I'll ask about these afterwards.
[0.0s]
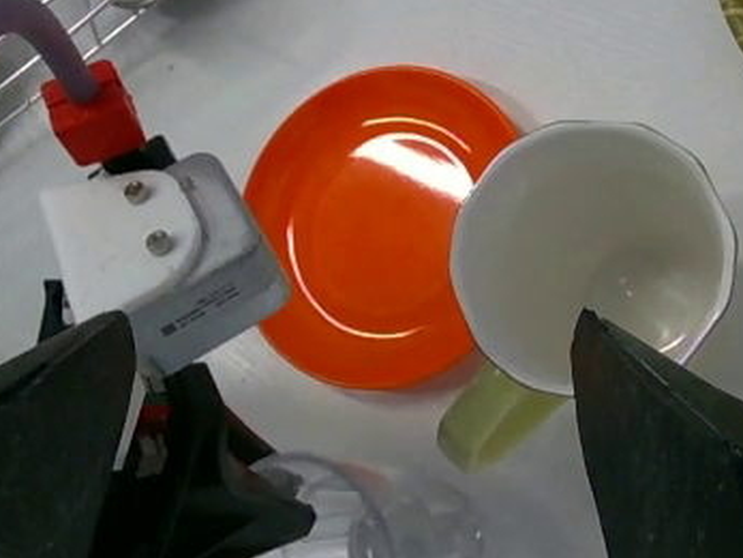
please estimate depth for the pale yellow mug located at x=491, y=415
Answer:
26.0 cm.
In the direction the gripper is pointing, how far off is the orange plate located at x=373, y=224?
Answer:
17.5 cm.
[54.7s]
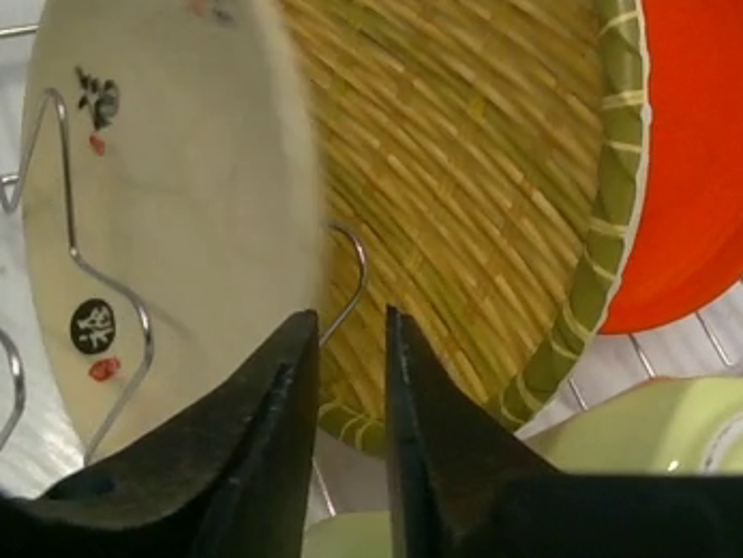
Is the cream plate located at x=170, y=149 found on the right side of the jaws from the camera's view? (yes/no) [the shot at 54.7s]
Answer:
No.
